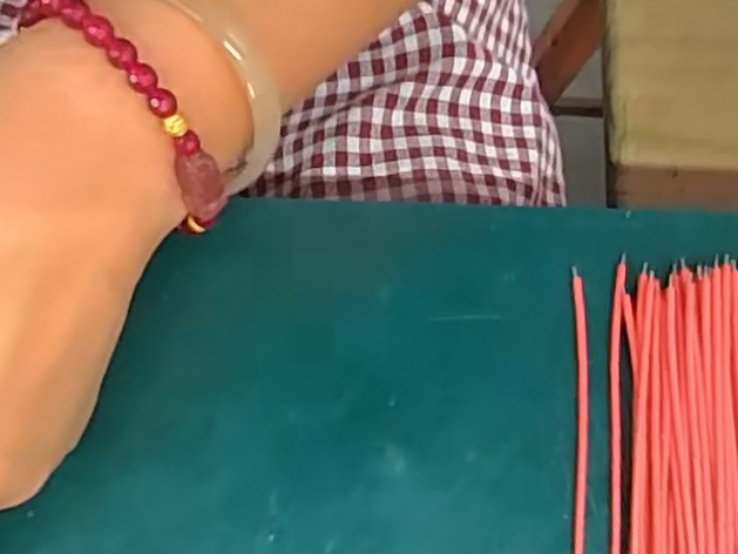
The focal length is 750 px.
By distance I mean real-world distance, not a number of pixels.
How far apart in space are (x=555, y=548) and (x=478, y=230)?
0.089m

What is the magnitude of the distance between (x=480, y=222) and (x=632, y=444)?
74 millimetres

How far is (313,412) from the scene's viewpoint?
200 millimetres

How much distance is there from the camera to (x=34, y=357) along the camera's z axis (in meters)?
0.157

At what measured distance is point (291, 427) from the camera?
200 millimetres

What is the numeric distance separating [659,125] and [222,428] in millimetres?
365

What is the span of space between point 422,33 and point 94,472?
0.214 metres

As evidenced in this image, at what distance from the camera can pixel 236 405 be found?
0.203 m

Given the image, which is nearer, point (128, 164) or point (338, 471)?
point (128, 164)

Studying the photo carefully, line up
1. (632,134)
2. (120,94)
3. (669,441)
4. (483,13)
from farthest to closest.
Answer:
1. (632,134)
2. (483,13)
3. (669,441)
4. (120,94)

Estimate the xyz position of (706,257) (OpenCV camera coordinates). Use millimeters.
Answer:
(92, -5, 200)

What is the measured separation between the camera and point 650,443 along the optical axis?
0.191m

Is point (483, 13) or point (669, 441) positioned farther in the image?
point (483, 13)

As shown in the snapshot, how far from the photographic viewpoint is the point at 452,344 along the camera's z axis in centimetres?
20.2

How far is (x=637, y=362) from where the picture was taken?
0.198 metres

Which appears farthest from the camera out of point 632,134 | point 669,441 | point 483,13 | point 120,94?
point 632,134

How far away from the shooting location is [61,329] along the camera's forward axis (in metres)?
0.161

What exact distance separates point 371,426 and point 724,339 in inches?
3.82

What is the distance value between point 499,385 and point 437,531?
4.2 centimetres

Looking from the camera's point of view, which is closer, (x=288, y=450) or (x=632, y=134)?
(x=288, y=450)

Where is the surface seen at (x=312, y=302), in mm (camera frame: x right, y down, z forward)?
(-15, 7, 211)

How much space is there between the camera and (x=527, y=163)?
32.3cm

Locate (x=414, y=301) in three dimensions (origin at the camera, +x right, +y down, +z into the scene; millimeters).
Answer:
(13, 7, 207)
